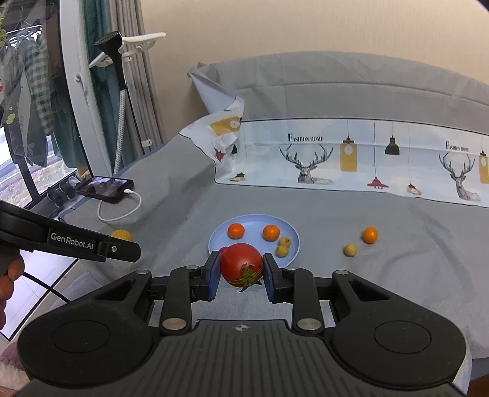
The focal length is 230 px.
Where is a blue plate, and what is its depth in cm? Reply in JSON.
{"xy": [253, 222], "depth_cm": 56.5}
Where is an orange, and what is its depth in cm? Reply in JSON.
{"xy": [237, 229], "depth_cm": 52.7}
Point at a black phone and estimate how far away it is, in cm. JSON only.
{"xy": [107, 189], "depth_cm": 44.4}
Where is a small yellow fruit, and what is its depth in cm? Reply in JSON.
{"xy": [282, 251], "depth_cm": 46.4}
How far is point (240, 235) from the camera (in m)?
0.526
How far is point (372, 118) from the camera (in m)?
0.654
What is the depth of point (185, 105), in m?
1.074
